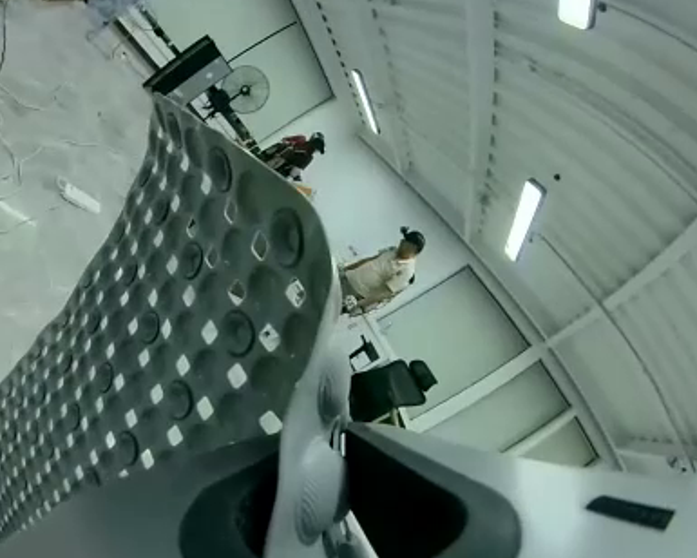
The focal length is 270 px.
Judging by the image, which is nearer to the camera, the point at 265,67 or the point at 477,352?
the point at 477,352

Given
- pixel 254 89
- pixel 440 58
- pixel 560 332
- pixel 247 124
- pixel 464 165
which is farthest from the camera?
pixel 247 124

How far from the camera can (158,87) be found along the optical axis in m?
2.663

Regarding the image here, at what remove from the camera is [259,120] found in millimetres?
5092

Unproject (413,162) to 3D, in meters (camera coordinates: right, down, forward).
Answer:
(1.195, -2.147, 4.784)

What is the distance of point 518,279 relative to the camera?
11.652ft

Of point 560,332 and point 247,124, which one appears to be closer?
point 560,332

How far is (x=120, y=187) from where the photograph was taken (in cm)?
143.5

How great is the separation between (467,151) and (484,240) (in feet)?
4.819

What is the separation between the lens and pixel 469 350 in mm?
3650

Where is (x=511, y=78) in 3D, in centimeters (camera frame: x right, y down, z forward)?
(132.2, -163.5, 178.2)

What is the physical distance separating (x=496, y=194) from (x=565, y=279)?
125.9 cm

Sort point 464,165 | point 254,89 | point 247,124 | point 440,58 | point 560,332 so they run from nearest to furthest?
1. point 440,58
2. point 560,332
3. point 464,165
4. point 254,89
5. point 247,124

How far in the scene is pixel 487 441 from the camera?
3085 millimetres

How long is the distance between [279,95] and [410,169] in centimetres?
297.9

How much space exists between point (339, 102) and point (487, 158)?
397.2 centimetres

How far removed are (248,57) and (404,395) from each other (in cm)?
579.1

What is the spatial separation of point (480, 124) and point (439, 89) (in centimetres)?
86.0

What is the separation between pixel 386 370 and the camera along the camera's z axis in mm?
2501

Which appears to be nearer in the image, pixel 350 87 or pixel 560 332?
pixel 560 332

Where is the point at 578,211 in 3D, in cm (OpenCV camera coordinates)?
(197.3, -60.6, 195.0)

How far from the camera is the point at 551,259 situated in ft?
8.746

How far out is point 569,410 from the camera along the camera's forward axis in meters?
2.832
